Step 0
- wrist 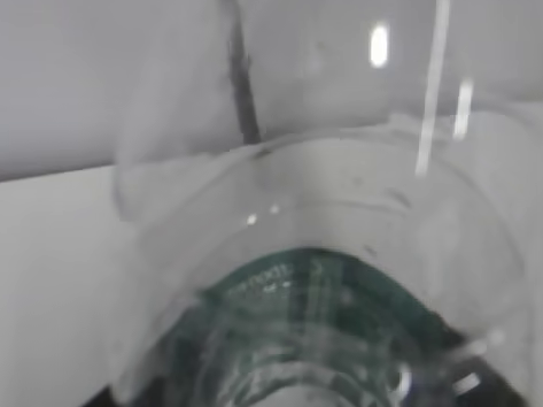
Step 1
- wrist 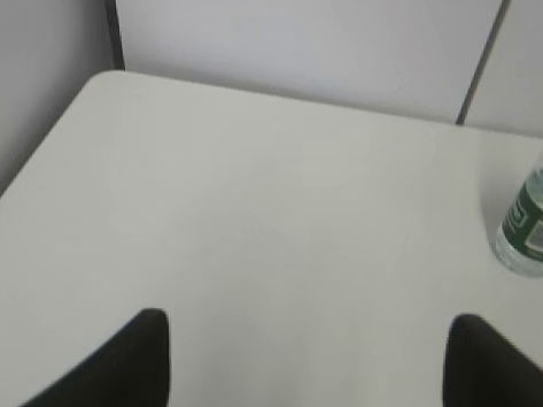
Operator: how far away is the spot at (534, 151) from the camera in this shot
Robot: 59.3 cm
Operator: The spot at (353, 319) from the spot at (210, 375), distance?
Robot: 11.5 cm
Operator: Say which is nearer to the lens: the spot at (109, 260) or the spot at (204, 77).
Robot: The spot at (109, 260)
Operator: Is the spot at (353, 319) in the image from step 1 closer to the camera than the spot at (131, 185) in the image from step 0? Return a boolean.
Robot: False
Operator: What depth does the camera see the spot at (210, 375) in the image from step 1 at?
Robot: 39.8 cm
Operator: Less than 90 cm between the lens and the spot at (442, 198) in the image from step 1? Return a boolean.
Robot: True
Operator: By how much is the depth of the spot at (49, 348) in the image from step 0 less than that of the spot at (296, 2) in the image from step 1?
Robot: 33.9 cm
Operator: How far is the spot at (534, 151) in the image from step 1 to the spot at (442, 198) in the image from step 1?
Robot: 14.1 cm
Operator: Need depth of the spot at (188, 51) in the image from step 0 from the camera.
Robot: 23.5 cm
